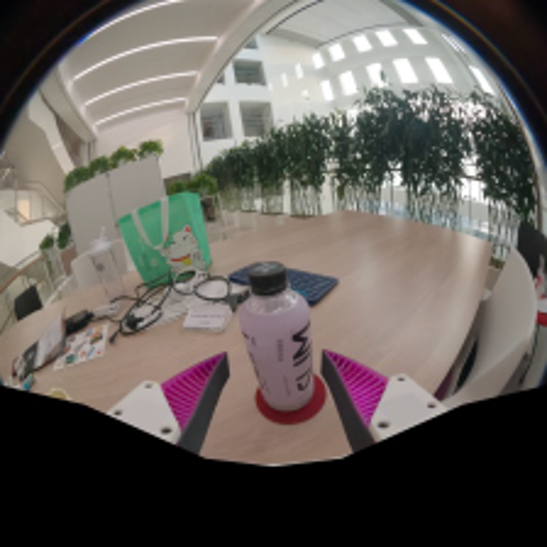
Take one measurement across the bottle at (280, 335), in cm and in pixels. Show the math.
Actual span: about 5.4 cm
Edges: (246, 338), (309, 333)
Span in pixels = sqrt((309 - 246)^2 + (338 - 333)^2) = 63 px
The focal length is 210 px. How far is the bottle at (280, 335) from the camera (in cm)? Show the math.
Distance from the camera = focal length * actual span / span in pixels = 210 * 5.4 / 63 = 18.0 cm
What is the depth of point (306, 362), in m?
0.188
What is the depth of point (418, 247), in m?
0.621
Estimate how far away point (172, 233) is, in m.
0.573
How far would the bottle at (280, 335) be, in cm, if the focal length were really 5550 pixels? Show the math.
Distance from the camera = focal length * actual span / span in pixels = 5550 * 5.4 / 63 = 475.7 cm
